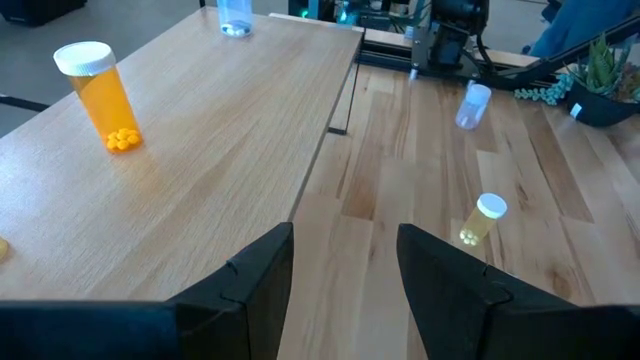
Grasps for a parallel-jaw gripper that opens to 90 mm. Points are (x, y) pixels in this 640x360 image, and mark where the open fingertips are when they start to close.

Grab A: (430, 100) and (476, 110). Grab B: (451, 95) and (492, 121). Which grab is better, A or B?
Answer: B

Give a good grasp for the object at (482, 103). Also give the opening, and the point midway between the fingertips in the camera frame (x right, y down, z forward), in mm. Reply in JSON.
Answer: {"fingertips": [[450, 103], [495, 111]], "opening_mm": 70, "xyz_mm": [232, -116, 497]}

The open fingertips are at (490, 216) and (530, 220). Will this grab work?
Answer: No

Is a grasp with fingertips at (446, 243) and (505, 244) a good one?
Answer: No

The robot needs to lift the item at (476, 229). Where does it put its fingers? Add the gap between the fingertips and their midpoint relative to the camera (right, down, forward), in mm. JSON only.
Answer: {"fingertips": [[459, 209], [501, 235]], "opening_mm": 48, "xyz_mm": [166, 41, 340]}

